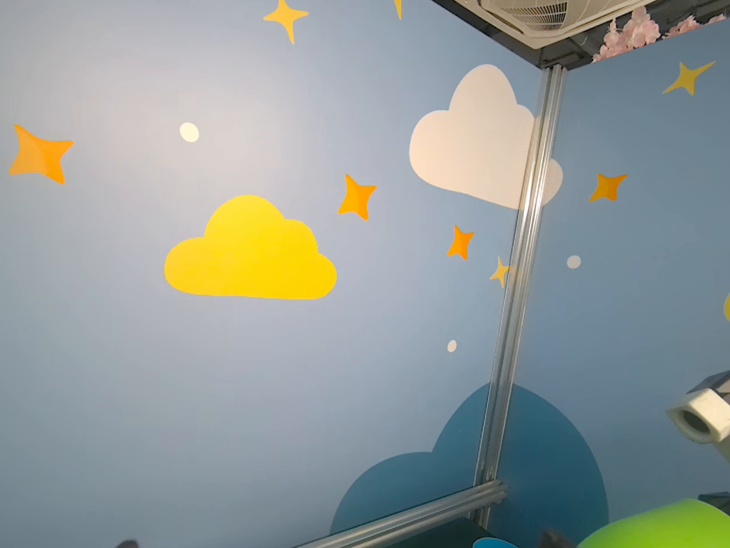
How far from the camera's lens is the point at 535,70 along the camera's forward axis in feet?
2.765

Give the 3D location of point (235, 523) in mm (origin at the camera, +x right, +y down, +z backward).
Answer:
(-205, 366, -555)

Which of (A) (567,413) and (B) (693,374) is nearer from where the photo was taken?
(B) (693,374)

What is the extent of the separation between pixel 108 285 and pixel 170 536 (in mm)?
342

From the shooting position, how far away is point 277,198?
550mm

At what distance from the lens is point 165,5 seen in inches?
17.88

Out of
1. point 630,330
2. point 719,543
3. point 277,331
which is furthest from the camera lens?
point 630,330

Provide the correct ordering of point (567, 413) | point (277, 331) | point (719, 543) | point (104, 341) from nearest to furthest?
point (719, 543), point (104, 341), point (277, 331), point (567, 413)

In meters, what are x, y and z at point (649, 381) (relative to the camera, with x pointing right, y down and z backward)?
(0.484, 0.175, -0.687)

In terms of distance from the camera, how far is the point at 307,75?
1.838 feet

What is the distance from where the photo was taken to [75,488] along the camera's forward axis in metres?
0.425

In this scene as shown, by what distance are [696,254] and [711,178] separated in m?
0.105

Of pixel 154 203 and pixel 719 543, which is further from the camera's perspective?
pixel 154 203

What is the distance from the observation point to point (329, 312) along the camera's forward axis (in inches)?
24.35

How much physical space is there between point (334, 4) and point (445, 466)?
817mm

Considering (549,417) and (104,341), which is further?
(549,417)

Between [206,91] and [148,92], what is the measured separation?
0.065 metres

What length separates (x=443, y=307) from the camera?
0.775 metres

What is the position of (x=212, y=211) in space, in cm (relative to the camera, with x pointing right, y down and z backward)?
(-19.7, -7.1, -49.9)

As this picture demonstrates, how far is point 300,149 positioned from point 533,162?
52.6 cm

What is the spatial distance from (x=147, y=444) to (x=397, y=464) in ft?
1.555

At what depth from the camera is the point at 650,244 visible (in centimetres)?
70.7

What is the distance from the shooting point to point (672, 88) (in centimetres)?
71.1
